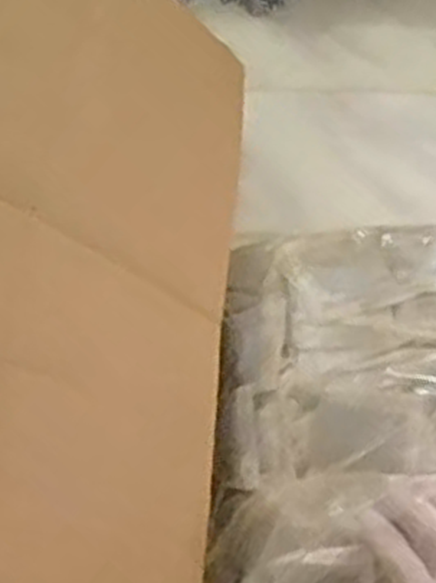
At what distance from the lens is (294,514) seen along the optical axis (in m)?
0.54

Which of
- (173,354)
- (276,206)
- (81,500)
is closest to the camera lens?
(81,500)

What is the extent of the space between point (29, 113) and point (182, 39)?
0.15 m

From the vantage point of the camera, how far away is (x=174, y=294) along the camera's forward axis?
555 millimetres

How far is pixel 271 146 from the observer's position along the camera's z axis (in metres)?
0.72

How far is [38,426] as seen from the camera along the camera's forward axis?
0.46 meters

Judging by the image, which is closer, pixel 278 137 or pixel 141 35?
pixel 141 35

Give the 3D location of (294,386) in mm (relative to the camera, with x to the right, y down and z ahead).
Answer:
(45, 55, 569)

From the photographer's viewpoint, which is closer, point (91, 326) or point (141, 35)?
point (91, 326)

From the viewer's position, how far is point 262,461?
56.1 centimetres

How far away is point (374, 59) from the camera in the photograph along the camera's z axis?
0.77 metres

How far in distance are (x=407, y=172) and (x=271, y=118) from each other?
11.5 centimetres

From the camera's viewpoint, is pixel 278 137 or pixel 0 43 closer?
pixel 0 43

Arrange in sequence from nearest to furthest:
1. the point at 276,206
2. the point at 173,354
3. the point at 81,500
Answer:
1. the point at 81,500
2. the point at 173,354
3. the point at 276,206

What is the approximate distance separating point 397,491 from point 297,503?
0.06 meters

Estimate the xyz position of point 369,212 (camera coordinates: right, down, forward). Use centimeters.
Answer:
(11.2, -5.9, 70.1)

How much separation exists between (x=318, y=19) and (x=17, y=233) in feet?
1.37

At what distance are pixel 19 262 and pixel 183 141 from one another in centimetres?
16.1

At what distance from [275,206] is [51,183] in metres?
0.23

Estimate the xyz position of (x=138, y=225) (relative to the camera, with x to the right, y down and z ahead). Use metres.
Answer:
(-0.045, -0.038, 0.547)

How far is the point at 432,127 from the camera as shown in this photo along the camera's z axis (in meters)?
0.74

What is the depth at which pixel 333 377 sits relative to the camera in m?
0.57

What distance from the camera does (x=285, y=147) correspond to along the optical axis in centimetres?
72.6
